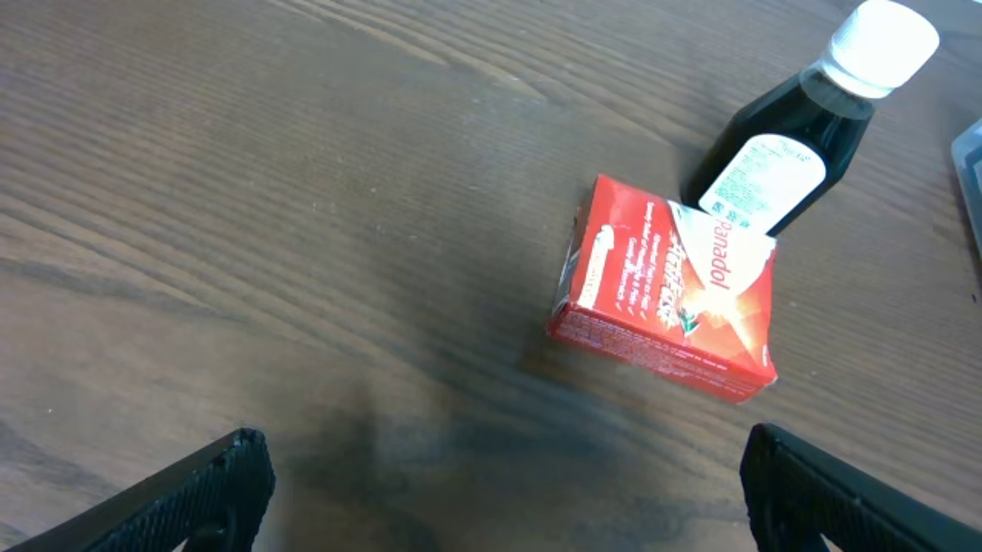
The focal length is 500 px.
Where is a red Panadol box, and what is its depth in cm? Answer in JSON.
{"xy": [663, 301], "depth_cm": 19.4}
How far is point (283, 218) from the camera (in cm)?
21.9
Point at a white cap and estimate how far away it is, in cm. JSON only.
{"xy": [884, 40], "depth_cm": 17.3}
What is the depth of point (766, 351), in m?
0.192
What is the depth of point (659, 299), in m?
0.194
